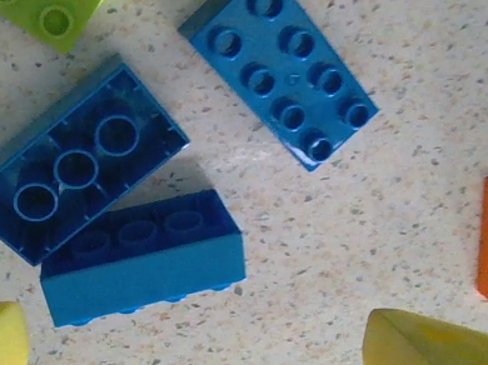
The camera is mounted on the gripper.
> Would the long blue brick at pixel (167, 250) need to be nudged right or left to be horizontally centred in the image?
Right
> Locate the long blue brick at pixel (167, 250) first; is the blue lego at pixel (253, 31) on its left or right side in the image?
Right
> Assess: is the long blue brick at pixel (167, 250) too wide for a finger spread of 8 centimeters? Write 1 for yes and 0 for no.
0
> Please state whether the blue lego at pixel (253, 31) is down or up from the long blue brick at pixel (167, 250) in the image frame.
Up
